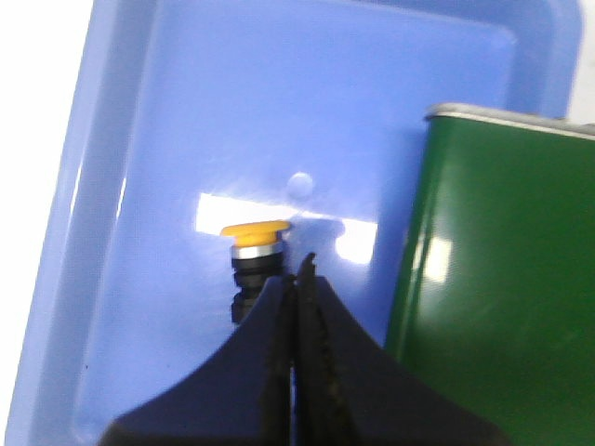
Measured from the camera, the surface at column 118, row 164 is 273 mm away.
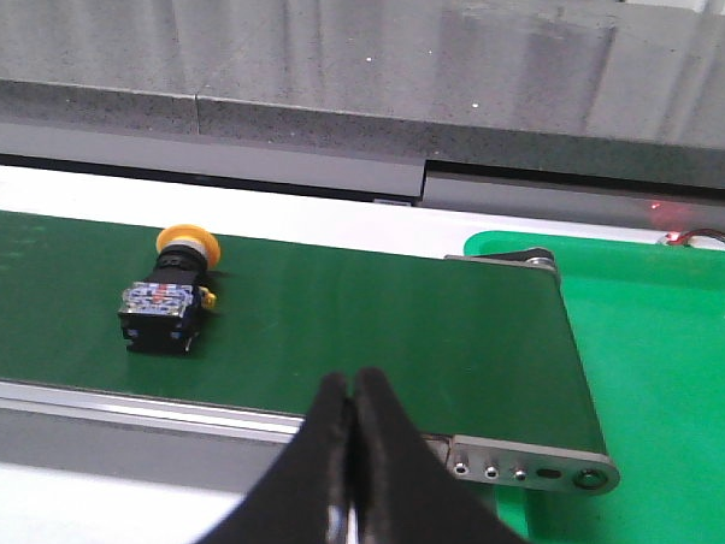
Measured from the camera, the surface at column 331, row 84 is 600 mm away.
